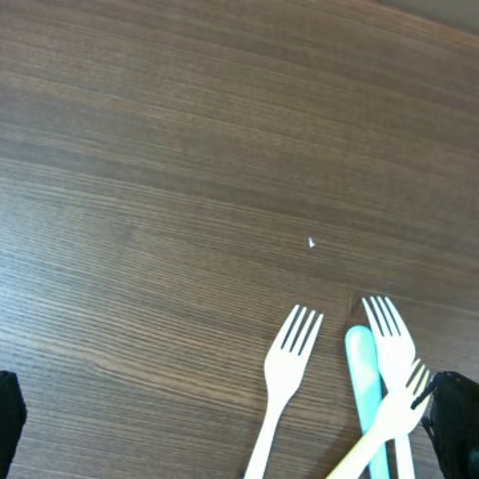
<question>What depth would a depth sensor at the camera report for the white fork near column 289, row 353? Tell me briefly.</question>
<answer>About 29.0 centimetres.</answer>
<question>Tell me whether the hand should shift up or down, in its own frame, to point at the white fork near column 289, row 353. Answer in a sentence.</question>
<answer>Move down.</answer>
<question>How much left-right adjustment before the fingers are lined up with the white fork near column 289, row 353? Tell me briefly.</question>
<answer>Should be 4.1 centimetres to the right.</answer>
